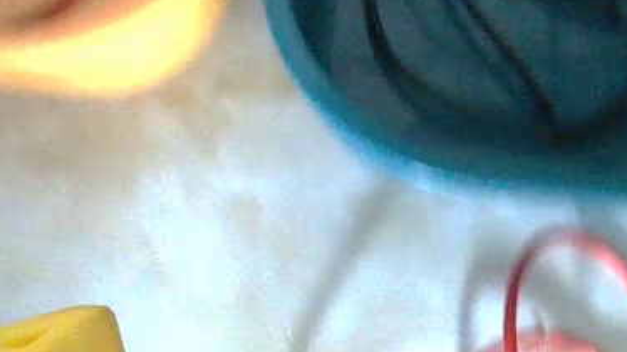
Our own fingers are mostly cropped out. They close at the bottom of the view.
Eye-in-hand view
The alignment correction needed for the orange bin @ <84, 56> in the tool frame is 0.061 m left and 0.024 m up.
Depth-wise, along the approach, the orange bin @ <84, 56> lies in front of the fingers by 0.050 m.
